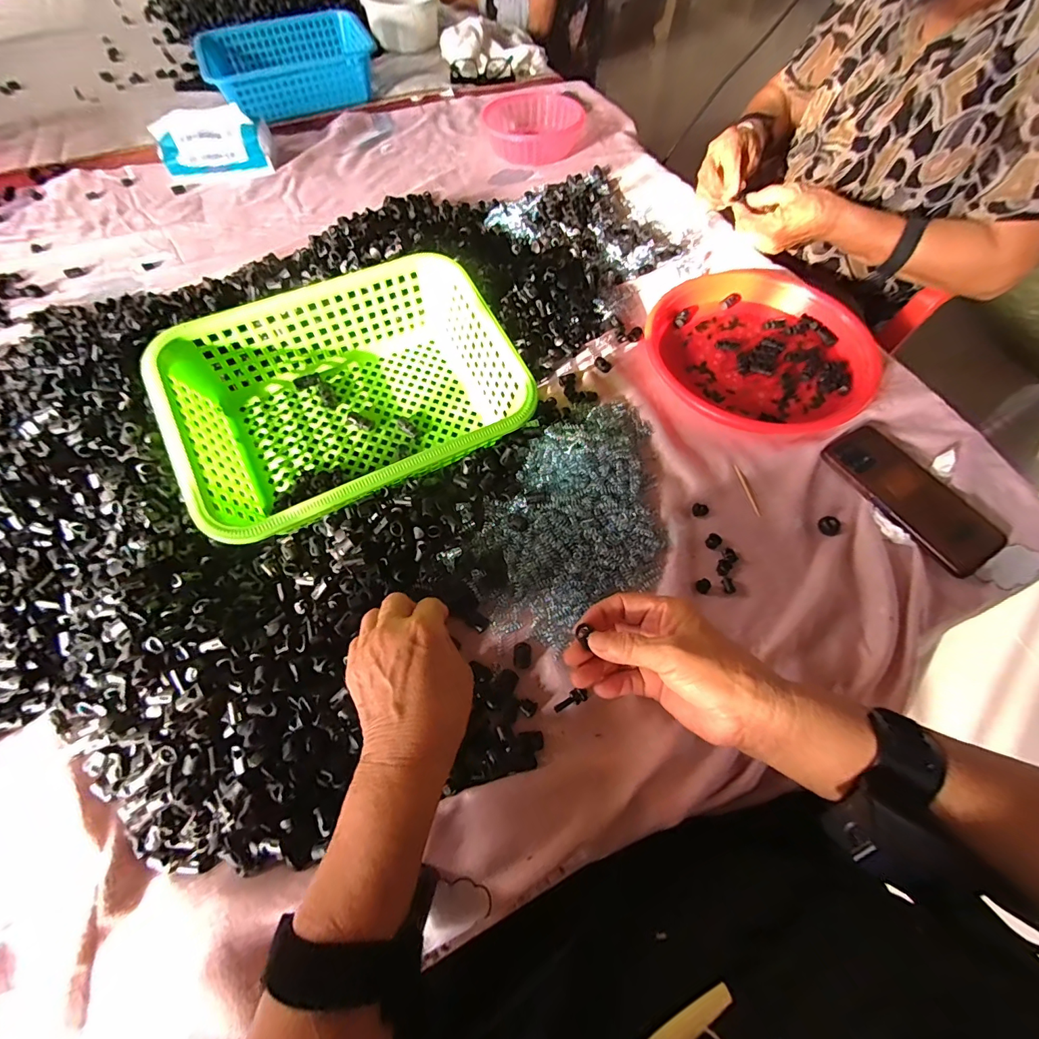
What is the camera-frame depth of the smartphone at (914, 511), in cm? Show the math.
Opposite edges: (841, 434), (988, 562)
True size across the view ≈ 19.2 cm
Apparent size = √((988 − 841)² + (562 − 434)²) = 195 px
Focal length ≈ 450 px
Depth = focal length × true size ÷ apparent size = 450 × 19.2 ÷ 195 = 44.3 cm
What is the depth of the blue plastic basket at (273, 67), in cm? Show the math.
Opposite edges: (201, 76), (375, 45)
True size across the view ≈ 33.5 cm
Apparent size = √((375 − 201)² + (76 − 45)²) = 177 px
Depth = focal length × true size ÷ apparent size = 450 × 33.5 ÷ 177 = 85.2 cm
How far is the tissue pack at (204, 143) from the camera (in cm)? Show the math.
Opposite edges: (157, 150), (271, 138)
True size across the view ≈ 18.5 cm
Apparent size = √((271 − 157)² + (150 − 138)²) = 115 px
Depth = focal length × true size ÷ apparent size = 450 × 18.5 ÷ 115 = 72.4 cm
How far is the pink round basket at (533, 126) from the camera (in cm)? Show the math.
Opposite edges: (480, 120), (587, 120)
True size across the view ≈ 18.7 cm
Apparent size = 587 − 480 = 107 px
Depth = focal length × true size ÷ apparent size = 450 × 18.7 ÷ 107 = 78.6 cm
